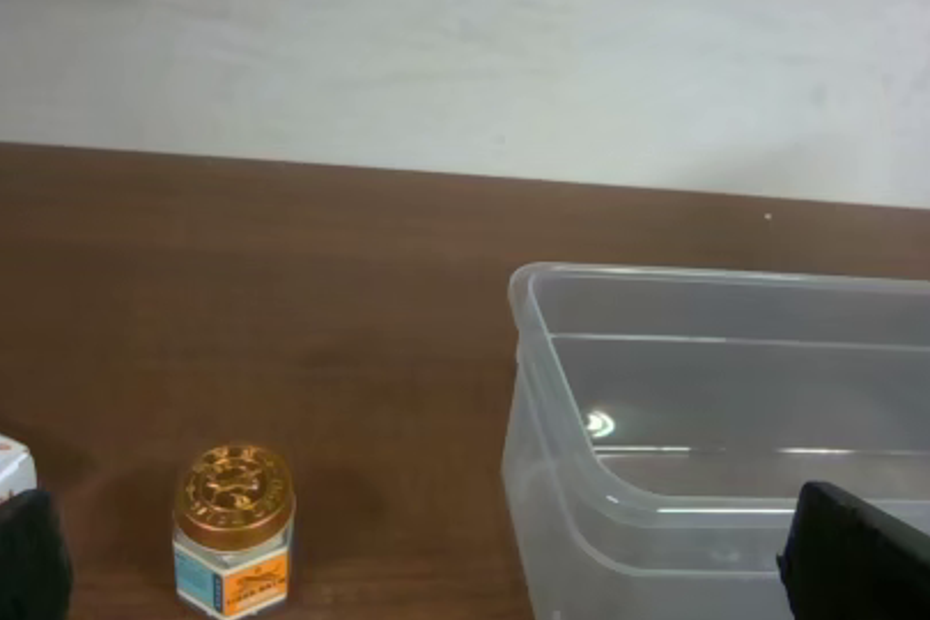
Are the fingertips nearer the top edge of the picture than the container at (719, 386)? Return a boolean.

false

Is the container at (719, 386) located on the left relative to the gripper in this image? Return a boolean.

false

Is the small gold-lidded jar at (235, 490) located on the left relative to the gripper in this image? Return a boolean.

true

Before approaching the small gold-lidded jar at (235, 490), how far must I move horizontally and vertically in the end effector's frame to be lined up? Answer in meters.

left by 0.066 m / down by 0.105 m

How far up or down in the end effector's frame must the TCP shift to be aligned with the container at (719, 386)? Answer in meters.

down by 0.133 m

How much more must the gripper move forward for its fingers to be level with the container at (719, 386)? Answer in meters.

0.217 m

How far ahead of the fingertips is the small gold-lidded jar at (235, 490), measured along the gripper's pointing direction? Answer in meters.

0.118 m

